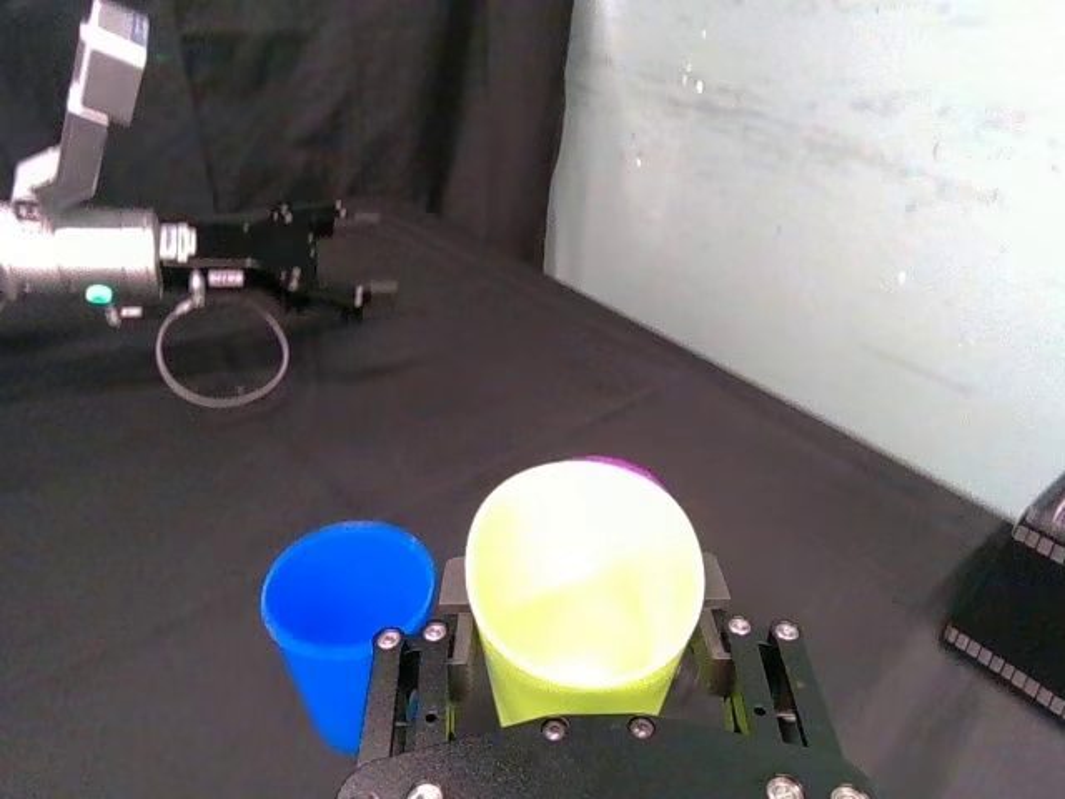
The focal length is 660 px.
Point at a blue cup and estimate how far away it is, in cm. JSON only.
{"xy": [341, 610], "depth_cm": 28.7}
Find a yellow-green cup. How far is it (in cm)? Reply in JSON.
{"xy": [583, 576], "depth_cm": 18.9}
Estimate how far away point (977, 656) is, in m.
0.328
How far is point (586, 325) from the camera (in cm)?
63.3
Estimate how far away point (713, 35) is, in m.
0.781
